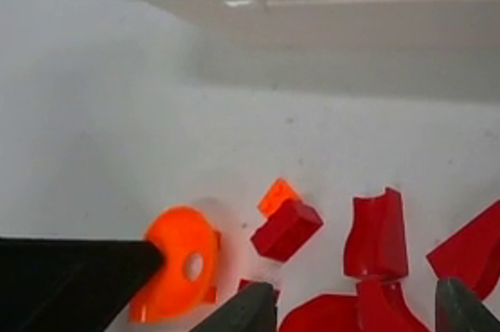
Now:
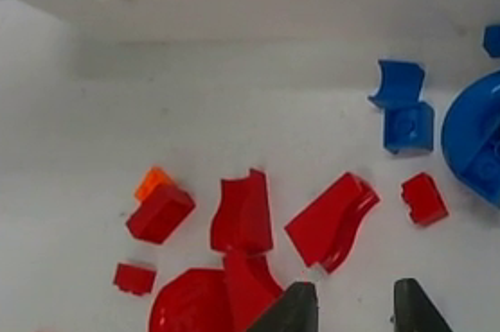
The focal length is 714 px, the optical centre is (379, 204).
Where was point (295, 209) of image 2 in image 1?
[439, 236]
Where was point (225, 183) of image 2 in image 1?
[358, 202]
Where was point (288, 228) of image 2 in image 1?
[430, 257]
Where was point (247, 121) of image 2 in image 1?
[381, 135]
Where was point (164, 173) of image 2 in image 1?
[290, 186]
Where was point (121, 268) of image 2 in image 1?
[243, 285]
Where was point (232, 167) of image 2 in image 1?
[366, 185]
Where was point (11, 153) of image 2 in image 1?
[130, 156]
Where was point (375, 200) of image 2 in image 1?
out of view
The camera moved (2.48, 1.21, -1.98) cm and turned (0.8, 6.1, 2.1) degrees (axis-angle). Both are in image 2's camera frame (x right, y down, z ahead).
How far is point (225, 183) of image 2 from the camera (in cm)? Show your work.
Same point in image 1: (358, 202)
Lens distortion: small
Without the rotation = (358, 202) rotated by (-0.8, -6.1, -2.1) degrees = (282, 214)
Shift in x = 282 − 225 = 57 px
Pixels from centre = 282 − 379 = -97 px
Depth = (focal length × move right − pixels from centre × move ahead) ÷ shift = (714 × 2.48 − (-97) × (-1.98)) ÷ 57 = (1770.72 − 192.06) ÷ 57 = 1578.66 ÷ 57 = 27.7 cm
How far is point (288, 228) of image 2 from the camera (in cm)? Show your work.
Same point in image 1: (430, 257)
Lens distortion: small
Without the rotation = (430, 257) rotated by (-0.8, -6.1, -2.1) degrees = (356, 266)
Shift in x = 356 − 288 = 68 px
Pixels from centre = 356 − 379 = -23 px
Depth = (focal length × move right − pixels from centre × move ahead) ÷ shift = (714 × 2.48 − (-23) × (-1.98)) ÷ 68 = (1770.72 − 45.54) ÷ 68 = 1725.18 ÷ 68 = 25.4 cm
